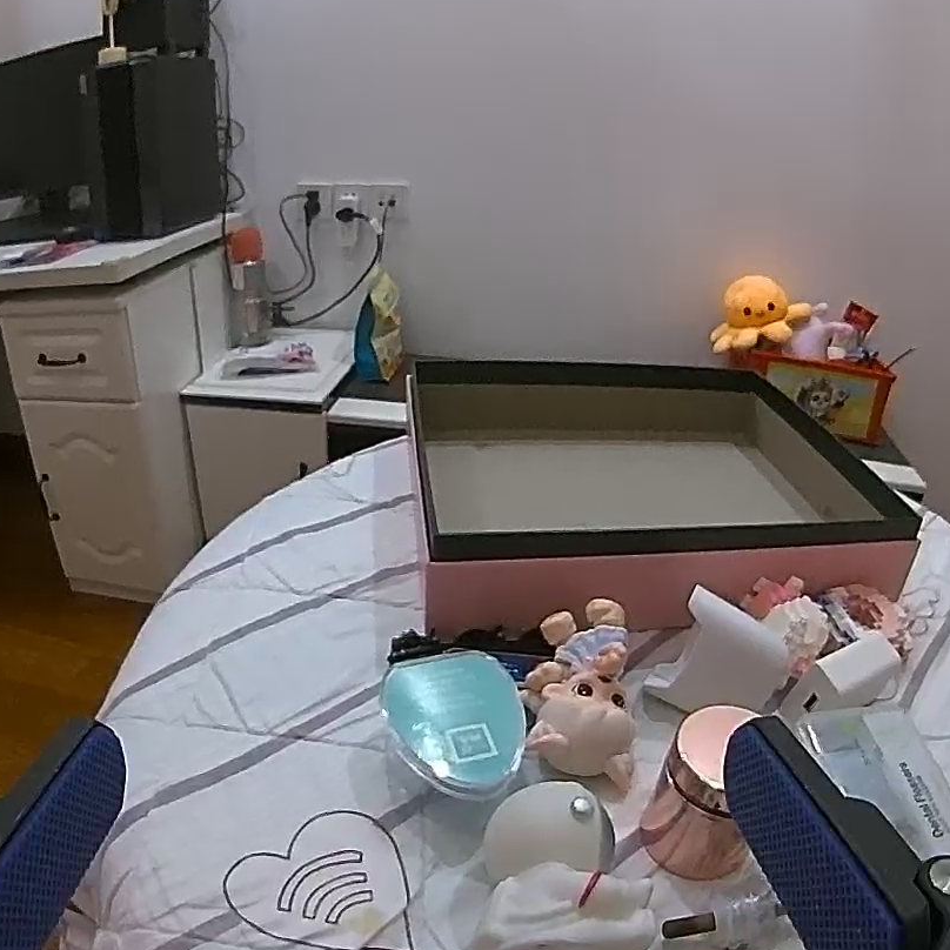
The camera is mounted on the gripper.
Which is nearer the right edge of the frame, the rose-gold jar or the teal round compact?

The rose-gold jar.

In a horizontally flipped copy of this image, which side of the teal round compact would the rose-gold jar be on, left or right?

Left.

